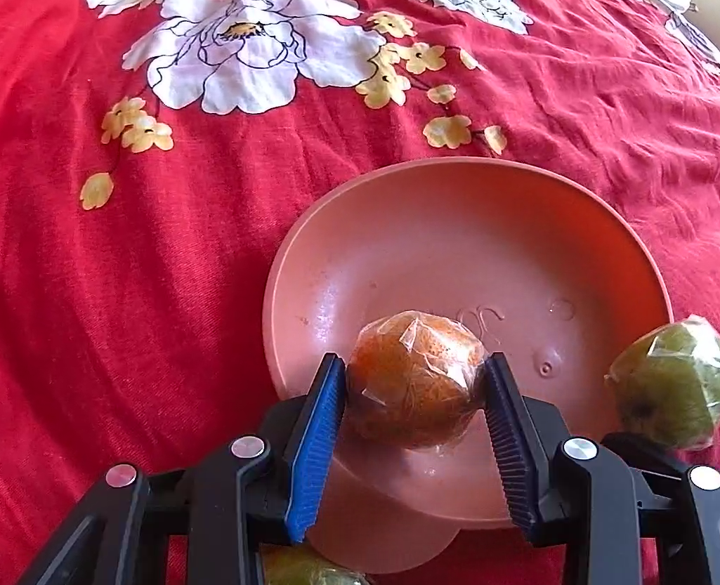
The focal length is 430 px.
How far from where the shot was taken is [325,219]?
0.474 ft

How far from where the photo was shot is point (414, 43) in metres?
0.22

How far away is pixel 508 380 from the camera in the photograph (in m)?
0.10

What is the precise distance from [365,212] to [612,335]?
11.1cm

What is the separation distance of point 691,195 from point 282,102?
0.810ft

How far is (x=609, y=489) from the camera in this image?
6.3cm

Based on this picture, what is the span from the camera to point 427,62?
21.2 cm

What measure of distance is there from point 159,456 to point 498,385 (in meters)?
0.10

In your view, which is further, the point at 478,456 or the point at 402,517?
the point at 478,456

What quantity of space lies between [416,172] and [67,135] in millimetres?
165

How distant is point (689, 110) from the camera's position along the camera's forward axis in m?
0.24

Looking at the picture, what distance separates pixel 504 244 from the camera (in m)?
0.17

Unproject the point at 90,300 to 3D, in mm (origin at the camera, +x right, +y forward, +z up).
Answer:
(-95, 131, -4)

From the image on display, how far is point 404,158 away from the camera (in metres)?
0.18

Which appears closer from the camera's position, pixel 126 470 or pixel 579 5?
pixel 126 470

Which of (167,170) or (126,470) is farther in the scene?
(167,170)

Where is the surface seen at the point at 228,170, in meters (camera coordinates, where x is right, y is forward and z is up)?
(-0.054, 0.165, 0.048)

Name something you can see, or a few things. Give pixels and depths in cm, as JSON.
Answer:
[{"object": "plastic-wrapped orange fruit", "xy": [412, 373], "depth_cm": 10.9}, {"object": "salmon-pink bowl", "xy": [412, 237], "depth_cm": 16.0}]
